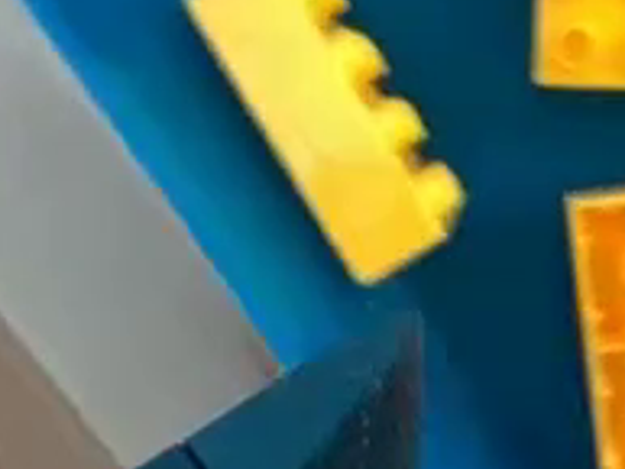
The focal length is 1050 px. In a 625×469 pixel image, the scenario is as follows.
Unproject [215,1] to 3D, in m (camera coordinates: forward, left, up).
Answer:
(0.207, 0.017, 0.044)

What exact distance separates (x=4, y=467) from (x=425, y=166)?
120 mm

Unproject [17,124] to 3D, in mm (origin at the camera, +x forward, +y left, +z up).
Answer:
(252, 62, 25)

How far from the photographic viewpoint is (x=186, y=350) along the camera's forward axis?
9.89 inches

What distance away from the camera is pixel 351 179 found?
0.678ft

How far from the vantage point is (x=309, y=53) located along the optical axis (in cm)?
20.5

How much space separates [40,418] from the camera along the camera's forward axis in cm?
25.9

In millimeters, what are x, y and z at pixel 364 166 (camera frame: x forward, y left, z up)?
(206, -11, 13)

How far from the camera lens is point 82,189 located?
251mm

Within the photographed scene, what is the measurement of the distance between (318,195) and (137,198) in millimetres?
56

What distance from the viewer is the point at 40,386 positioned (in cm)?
25.8

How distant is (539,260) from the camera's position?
0.233m

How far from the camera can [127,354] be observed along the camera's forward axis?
25.4 centimetres

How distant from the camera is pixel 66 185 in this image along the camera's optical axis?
9.90 inches
